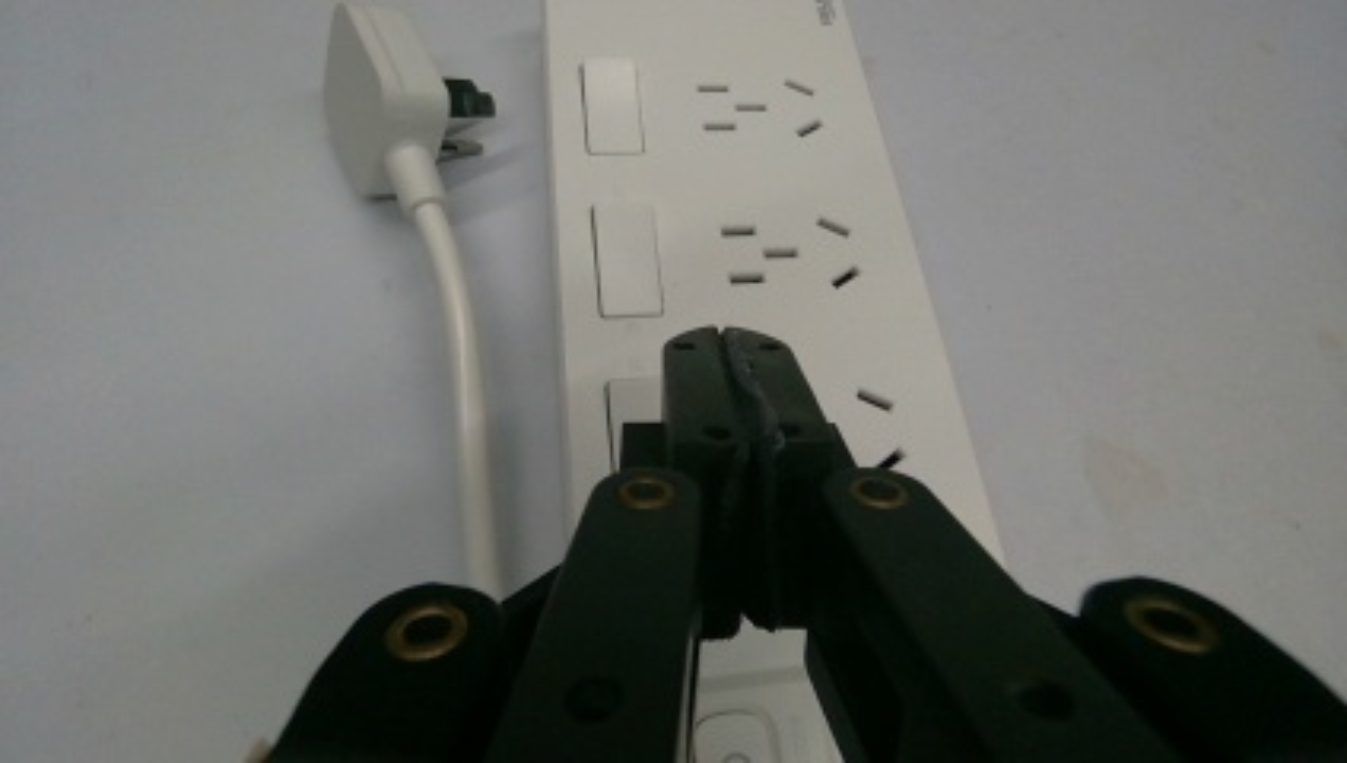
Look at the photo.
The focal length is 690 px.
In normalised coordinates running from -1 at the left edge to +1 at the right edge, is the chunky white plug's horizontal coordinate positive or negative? negative
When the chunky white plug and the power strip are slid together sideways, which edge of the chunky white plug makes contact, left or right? right
